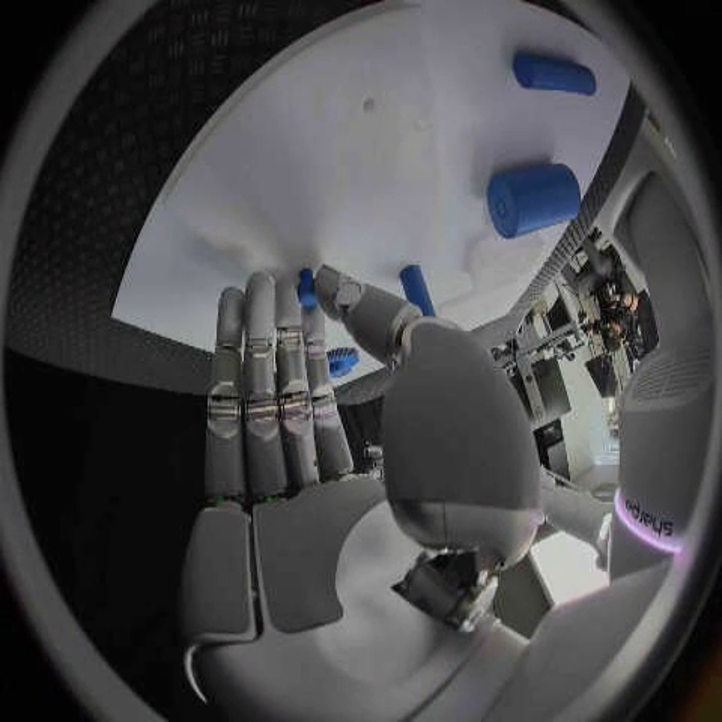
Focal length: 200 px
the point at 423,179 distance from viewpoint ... 8.7 cm.
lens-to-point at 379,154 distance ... 7.3 cm.
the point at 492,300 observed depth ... 25.1 cm.
